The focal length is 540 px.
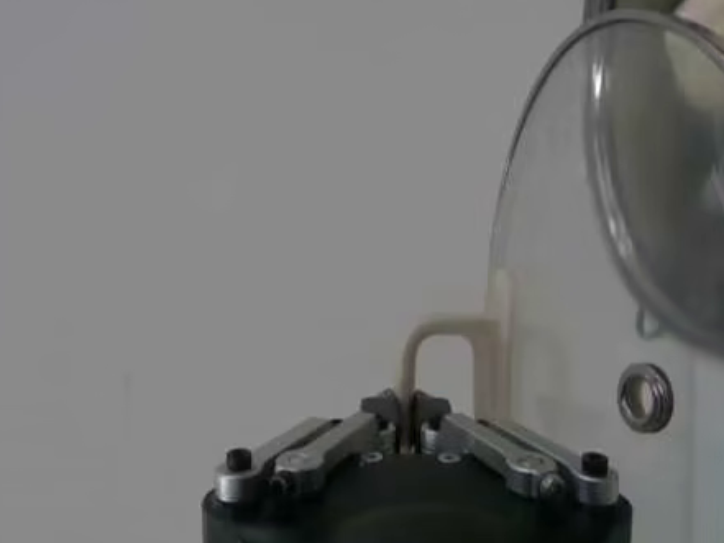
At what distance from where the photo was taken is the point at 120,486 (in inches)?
22.07

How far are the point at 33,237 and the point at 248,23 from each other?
1.001ft

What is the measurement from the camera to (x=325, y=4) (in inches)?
21.56

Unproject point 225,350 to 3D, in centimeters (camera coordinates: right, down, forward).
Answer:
(-13.8, 8.0, 55.1)

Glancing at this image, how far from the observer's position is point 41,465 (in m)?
0.56

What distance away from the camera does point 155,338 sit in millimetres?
552

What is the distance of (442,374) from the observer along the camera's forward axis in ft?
1.89

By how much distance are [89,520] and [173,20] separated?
20.49 inches

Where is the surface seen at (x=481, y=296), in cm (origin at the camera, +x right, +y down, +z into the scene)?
(12.3, 2.5, 55.1)

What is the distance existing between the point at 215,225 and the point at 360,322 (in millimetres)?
175

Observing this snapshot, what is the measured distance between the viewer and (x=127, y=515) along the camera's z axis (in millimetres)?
562

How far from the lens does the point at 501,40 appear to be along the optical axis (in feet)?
1.82

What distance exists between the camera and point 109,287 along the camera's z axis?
55.0cm

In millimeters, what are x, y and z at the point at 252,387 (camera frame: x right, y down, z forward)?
(-112, 118, 551)

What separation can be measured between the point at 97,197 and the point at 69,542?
0.36 metres

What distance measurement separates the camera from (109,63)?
21.25 inches

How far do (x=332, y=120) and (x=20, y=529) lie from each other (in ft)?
1.76

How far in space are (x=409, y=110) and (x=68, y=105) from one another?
341 millimetres
